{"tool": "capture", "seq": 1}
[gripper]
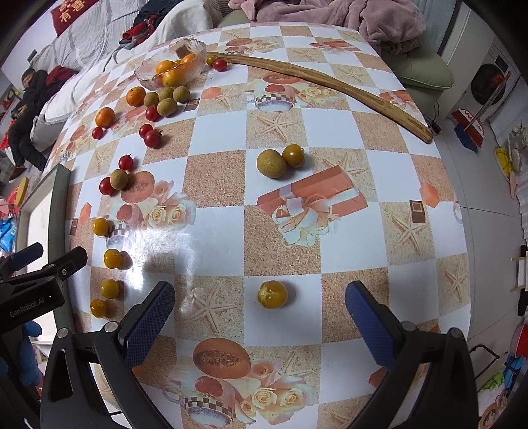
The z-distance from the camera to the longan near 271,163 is 17 cm.
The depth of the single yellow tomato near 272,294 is 14 cm.
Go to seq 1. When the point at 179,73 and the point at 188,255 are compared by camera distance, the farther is the point at 179,73.
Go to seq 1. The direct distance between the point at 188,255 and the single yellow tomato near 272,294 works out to 9 cm.
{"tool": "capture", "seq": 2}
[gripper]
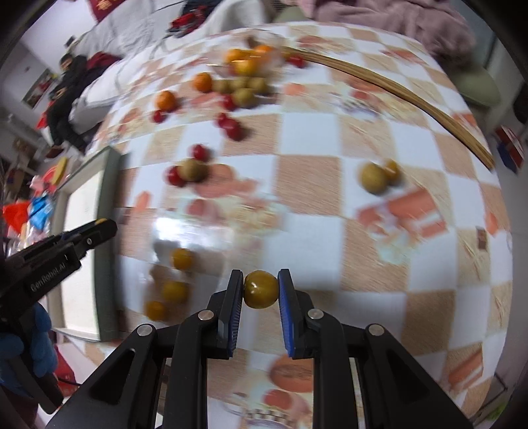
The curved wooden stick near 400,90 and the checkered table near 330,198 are 20 cm apart.
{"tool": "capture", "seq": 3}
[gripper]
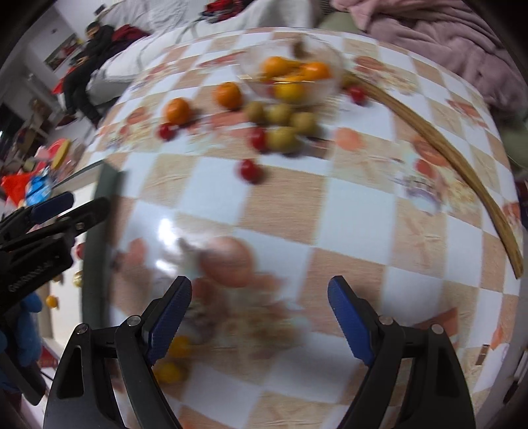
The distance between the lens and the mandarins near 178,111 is 20 cm.
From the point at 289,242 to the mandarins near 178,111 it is 20 cm.
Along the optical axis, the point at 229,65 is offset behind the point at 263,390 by 12 cm.
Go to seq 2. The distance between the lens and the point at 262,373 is 14 cm.
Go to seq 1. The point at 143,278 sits 18 cm from the camera.
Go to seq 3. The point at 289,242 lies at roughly 16 cm from the camera.
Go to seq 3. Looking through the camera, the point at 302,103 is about 18 cm away.
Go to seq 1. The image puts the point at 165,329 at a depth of 16 cm.
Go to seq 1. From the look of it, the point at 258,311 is 16 cm from the camera.
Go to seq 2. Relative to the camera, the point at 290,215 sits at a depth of 18 cm.
